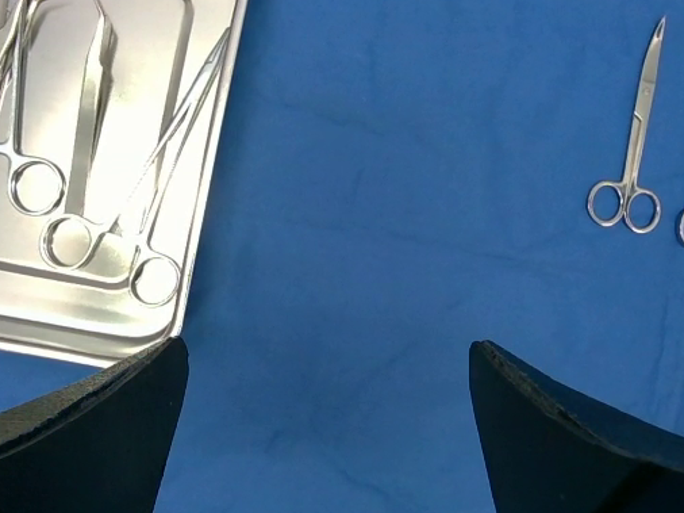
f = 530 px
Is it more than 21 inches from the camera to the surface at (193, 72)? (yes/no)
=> No
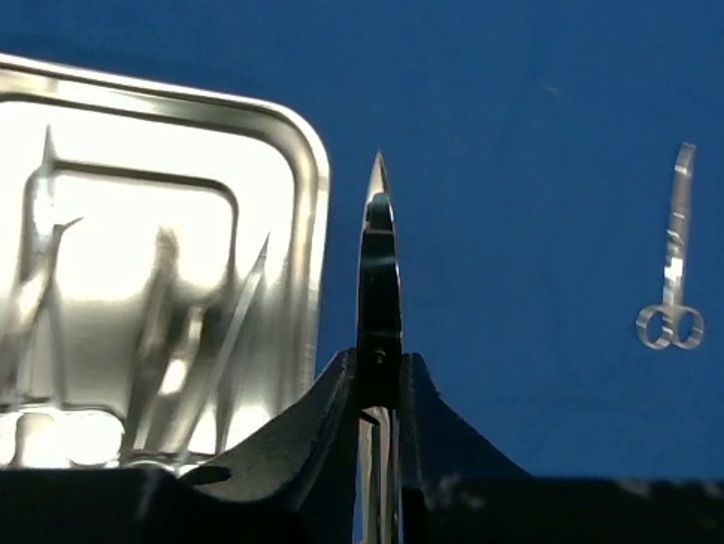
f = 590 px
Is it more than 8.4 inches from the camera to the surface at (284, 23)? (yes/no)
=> Yes
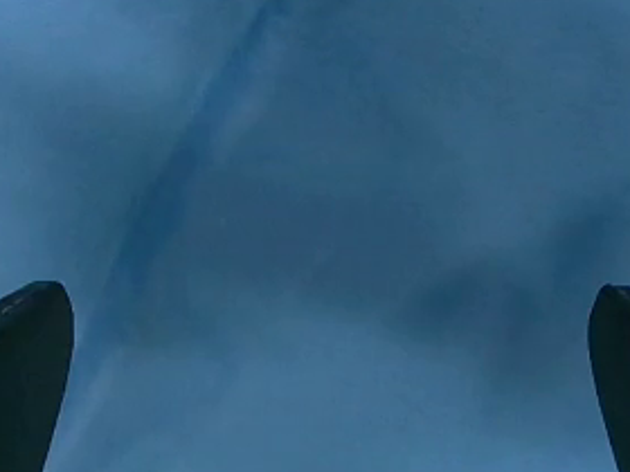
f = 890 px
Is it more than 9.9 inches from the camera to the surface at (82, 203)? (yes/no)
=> No
